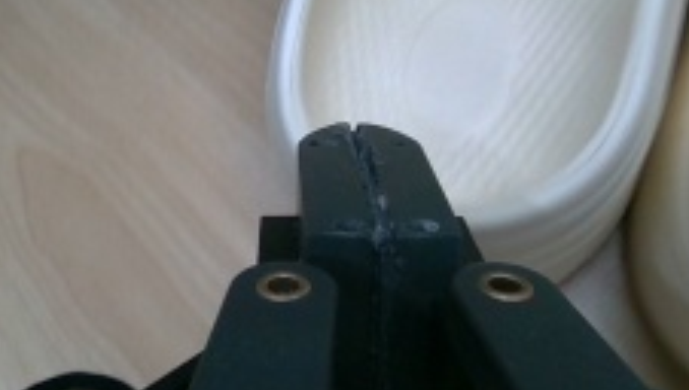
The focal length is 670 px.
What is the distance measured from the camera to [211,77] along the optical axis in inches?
7.89

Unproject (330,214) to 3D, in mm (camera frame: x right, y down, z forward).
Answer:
(-2, 2, 81)

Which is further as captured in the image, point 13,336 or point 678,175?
point 13,336

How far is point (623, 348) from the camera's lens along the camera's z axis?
15.6 cm

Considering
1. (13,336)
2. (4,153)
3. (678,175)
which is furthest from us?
(4,153)

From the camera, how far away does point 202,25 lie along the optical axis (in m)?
0.21

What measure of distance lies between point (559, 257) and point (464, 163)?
3.1 centimetres

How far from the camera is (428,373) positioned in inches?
3.16

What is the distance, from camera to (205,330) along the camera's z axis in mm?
168

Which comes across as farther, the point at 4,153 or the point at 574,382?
the point at 4,153

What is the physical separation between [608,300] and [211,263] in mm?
98

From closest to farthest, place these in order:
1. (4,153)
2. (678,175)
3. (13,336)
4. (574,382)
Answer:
(574,382)
(678,175)
(13,336)
(4,153)

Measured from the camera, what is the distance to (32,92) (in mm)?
206

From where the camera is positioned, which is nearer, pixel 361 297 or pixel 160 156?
pixel 361 297

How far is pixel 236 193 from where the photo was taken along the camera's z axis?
183 millimetres

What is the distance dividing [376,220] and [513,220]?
5.4 cm

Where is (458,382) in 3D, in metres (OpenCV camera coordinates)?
(0.012, 0.021, 0.076)

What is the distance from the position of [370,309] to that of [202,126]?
0.13 metres

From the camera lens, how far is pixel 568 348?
6.4cm

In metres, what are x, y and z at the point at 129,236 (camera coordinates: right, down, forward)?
(-0.060, 0.011, 0.181)

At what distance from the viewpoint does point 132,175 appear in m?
0.19

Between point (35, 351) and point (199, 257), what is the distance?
0.05 metres
